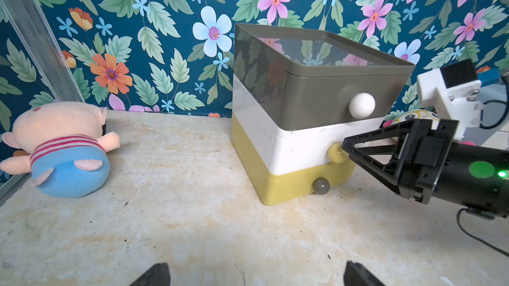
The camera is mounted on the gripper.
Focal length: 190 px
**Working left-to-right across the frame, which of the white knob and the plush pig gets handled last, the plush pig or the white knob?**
The white knob.

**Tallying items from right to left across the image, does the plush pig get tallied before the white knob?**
No.

